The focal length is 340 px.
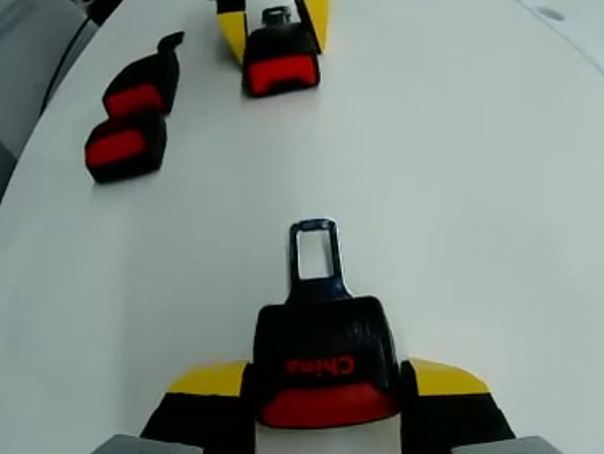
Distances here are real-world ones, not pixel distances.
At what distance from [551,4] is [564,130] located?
33.9 centimetres

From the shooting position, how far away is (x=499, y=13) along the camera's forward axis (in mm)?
289

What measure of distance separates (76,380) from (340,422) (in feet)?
0.438

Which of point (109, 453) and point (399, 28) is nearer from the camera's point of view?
point (109, 453)

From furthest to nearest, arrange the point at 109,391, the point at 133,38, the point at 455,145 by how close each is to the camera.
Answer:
the point at 133,38, the point at 455,145, the point at 109,391

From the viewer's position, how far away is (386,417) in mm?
97

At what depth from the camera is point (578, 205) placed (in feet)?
0.491

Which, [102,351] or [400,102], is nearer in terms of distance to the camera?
[102,351]

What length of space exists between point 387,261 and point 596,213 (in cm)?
13.5

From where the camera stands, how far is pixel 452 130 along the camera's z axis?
7.50 inches

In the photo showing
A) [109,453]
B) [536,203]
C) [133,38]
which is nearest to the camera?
[109,453]

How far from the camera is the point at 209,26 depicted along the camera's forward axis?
323 millimetres

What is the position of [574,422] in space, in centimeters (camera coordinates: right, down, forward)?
(11.6, 8.7, 9.4)

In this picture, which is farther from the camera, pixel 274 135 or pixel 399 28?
pixel 399 28

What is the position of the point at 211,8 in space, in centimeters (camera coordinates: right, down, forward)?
(-11.8, -27.5, 36.1)

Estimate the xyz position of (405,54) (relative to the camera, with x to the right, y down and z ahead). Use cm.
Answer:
(8.3, -14.0, 24.4)

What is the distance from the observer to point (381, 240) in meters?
0.157

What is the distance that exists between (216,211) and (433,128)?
137 millimetres

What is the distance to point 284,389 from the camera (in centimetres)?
10.1

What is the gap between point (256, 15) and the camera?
1.051 feet

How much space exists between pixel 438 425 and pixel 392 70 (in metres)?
0.235

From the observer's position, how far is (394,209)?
0.165 m

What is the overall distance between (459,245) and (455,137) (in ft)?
0.248
